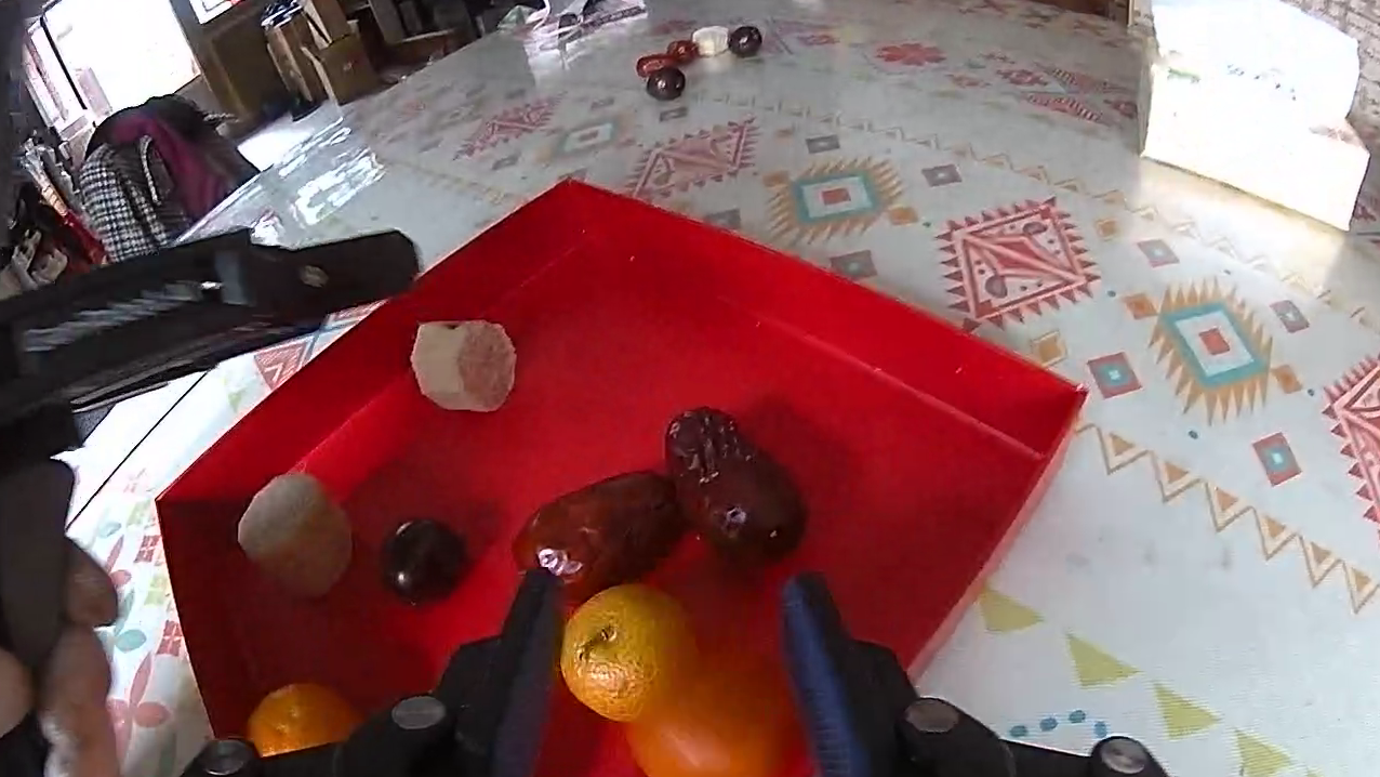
Right or left: which direction should I push the red tray located at (921, 440) to close its gap with the photo's centre line?
left
Would a person facing the camera need to reach to their right to get the red tray located at (921, 440)?
no
